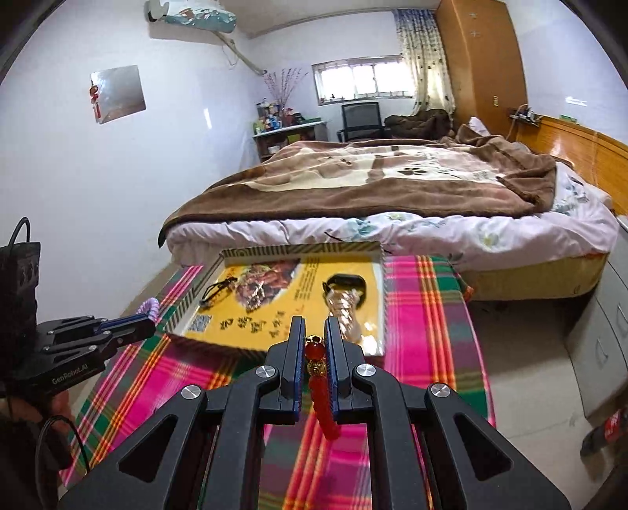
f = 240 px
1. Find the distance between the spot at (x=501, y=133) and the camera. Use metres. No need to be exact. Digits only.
1.29
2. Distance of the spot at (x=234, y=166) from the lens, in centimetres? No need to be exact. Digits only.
215
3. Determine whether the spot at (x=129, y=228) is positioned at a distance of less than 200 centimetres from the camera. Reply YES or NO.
YES.
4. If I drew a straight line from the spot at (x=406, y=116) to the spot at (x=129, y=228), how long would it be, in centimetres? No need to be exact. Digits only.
260
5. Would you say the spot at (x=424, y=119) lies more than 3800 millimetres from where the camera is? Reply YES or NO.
NO.
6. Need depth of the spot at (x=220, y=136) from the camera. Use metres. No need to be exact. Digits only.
1.90
